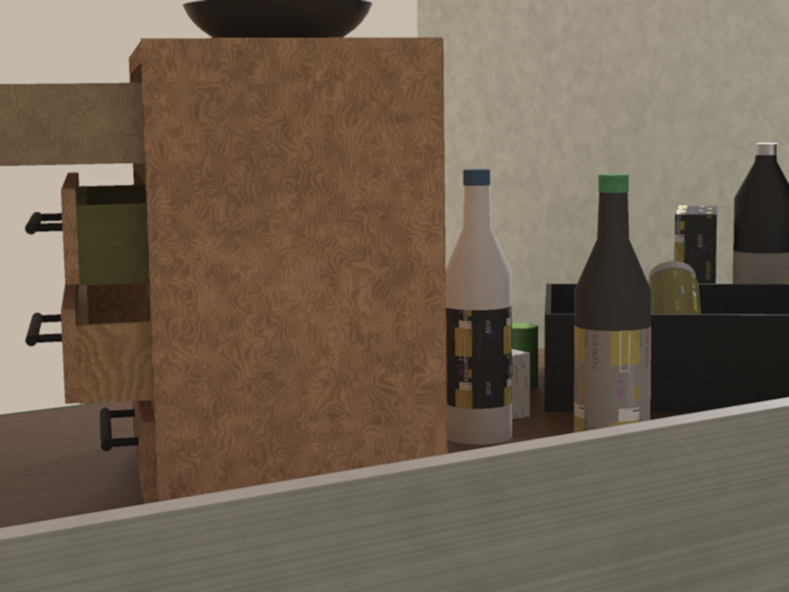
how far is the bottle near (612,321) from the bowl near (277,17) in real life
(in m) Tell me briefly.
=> The bowl near (277,17) and the bottle near (612,321) sit about 0.44 m from each other.
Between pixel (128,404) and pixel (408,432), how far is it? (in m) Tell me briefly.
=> A straight line from pixel (408,432) to pixel (128,404) would be 0.64 m long.
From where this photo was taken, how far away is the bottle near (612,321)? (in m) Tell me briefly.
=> The distance between the lens and the bottle near (612,321) is 1.36 m.
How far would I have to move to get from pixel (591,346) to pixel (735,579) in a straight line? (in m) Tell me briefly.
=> The distance separating pixel (591,346) and pixel (735,579) is roughly 0.42 m.
